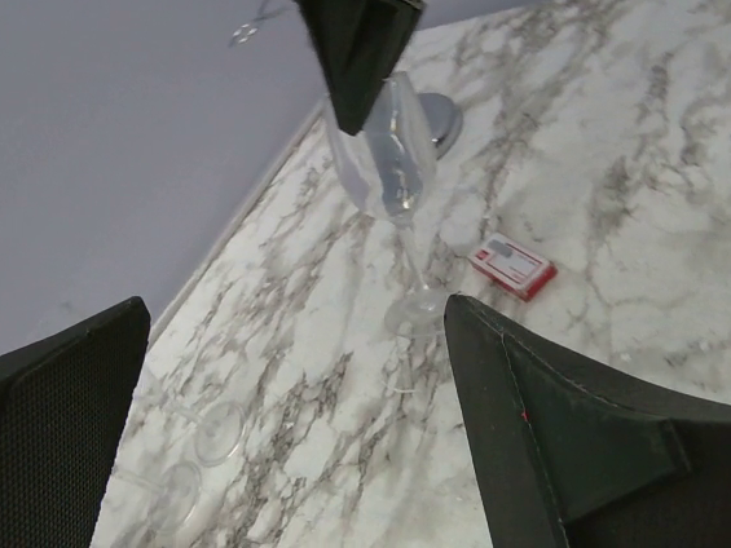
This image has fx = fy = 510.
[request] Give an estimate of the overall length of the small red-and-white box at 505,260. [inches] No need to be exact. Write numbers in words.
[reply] Three inches.
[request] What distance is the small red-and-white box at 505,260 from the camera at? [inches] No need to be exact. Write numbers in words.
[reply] Seventeen inches.
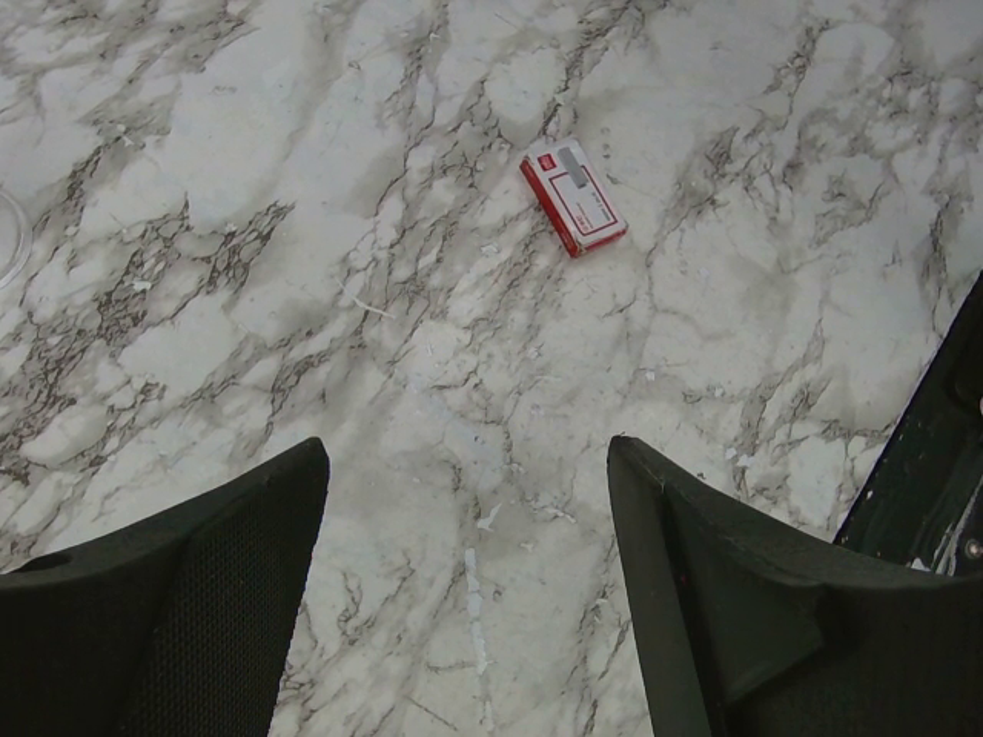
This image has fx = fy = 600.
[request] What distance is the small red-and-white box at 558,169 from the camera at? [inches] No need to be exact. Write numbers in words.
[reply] Fourteen inches.
